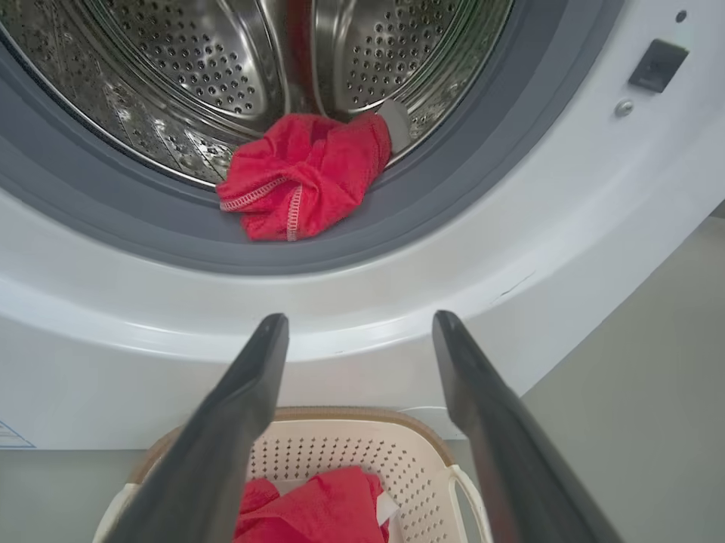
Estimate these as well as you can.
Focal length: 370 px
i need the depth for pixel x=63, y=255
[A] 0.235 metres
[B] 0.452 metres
[A] 0.235 metres
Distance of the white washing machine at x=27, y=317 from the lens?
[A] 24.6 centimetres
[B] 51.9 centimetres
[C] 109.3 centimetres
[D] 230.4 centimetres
[A] 24.6 centimetres
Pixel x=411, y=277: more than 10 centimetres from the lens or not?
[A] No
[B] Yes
[B] Yes
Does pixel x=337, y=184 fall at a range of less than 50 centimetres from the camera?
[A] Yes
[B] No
[A] Yes
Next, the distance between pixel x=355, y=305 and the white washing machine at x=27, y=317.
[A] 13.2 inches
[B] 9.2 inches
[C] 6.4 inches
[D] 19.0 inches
[B] 9.2 inches
